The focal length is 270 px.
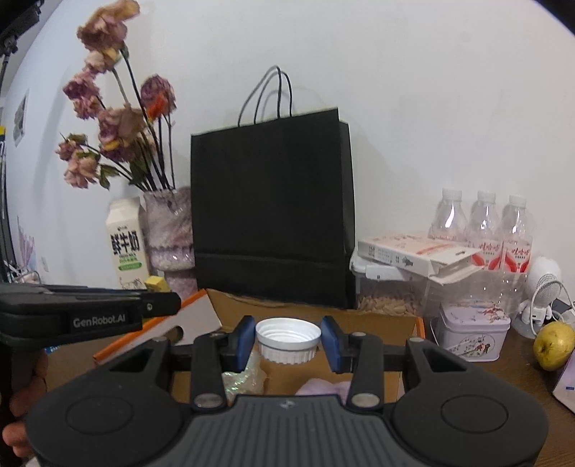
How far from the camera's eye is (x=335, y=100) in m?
0.387

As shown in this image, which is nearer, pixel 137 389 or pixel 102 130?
pixel 137 389

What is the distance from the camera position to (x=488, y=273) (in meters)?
0.325

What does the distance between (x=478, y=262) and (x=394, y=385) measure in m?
0.222

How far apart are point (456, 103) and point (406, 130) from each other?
10.7 centimetres

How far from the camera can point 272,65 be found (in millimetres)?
400

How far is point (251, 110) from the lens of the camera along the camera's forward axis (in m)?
0.441

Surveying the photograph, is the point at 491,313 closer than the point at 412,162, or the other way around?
the point at 491,313

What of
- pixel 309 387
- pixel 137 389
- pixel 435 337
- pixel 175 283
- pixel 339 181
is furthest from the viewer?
pixel 175 283

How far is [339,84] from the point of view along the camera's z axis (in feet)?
1.231

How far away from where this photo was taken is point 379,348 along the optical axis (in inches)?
3.33

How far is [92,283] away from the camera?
82.4cm

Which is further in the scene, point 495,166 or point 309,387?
point 495,166

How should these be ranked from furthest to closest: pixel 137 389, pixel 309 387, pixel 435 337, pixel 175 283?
pixel 175 283, pixel 435 337, pixel 309 387, pixel 137 389

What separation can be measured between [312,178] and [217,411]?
30.8 cm

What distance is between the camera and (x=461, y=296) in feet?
1.137

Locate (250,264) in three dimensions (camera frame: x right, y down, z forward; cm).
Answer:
(-5.6, 0.8, 39.7)

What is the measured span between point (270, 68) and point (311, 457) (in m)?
0.536

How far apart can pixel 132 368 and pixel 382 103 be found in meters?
0.458

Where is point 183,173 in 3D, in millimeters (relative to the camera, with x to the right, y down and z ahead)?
(-228, -187, 532)

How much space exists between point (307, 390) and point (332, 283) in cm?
15.5

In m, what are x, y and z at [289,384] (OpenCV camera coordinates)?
(0.001, 0.154, 0.302)

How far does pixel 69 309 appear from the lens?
83 mm
